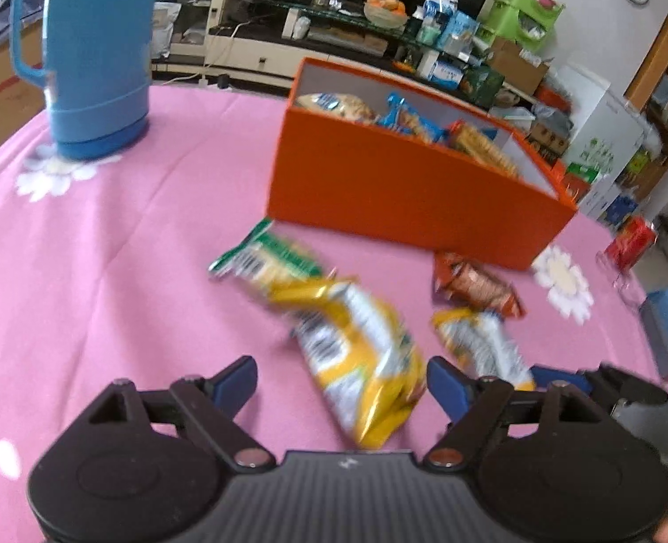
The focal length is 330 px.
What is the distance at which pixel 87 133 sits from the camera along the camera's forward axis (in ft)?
0.821

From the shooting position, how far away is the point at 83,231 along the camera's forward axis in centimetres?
21.7

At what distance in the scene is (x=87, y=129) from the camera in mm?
247

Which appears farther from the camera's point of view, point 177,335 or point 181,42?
point 181,42

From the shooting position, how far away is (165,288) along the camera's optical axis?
21.2 centimetres

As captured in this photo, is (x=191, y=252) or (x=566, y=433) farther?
(x=191, y=252)

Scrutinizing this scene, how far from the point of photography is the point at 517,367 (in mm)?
219

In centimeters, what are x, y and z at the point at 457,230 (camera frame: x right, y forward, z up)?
(11.2, 28.4, 3.7)

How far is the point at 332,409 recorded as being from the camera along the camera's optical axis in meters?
0.191

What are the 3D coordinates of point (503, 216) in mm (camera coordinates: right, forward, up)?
(153, 269, 51)

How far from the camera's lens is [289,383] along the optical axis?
195 millimetres

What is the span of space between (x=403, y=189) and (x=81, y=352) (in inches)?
10.33

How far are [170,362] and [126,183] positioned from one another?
19.1cm

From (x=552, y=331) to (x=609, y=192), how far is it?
2.047 m

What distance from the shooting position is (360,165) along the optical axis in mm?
238

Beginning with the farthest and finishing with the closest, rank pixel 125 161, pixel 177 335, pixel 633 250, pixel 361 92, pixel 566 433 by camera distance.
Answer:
pixel 633 250
pixel 361 92
pixel 125 161
pixel 177 335
pixel 566 433

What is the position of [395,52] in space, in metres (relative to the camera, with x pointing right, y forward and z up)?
(0.290, 1.356, 1.083)

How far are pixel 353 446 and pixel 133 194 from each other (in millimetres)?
275

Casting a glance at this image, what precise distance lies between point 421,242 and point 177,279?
0.211m

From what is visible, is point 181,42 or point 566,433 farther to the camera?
point 181,42

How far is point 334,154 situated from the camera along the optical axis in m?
0.232

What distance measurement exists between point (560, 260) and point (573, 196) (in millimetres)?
1678

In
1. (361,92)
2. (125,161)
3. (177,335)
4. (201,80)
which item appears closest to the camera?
(177,335)
